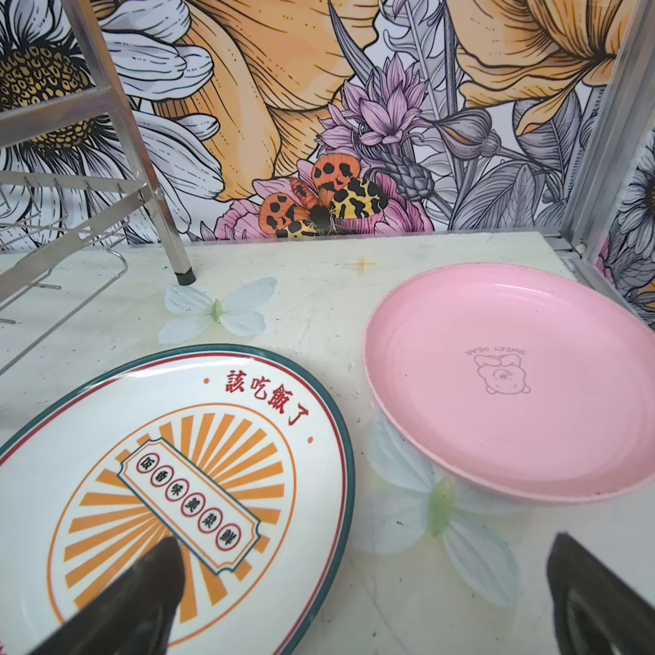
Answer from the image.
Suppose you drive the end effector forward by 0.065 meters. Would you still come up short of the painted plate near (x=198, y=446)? yes
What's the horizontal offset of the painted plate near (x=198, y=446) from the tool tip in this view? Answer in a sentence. The lateral move that lines the hand up with the painted plate near (x=198, y=446) is 9.9 centimeters to the left.
